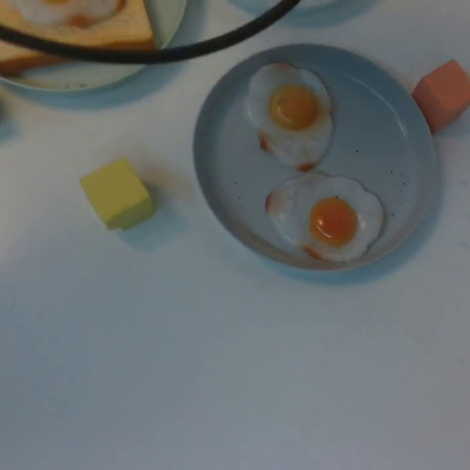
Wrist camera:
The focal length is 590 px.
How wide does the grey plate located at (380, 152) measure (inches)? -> 7.5in.
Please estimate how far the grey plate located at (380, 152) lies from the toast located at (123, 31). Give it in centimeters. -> 22.0cm.
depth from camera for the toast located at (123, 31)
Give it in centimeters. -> 45.0cm.
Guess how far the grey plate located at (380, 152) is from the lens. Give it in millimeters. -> 483mm.
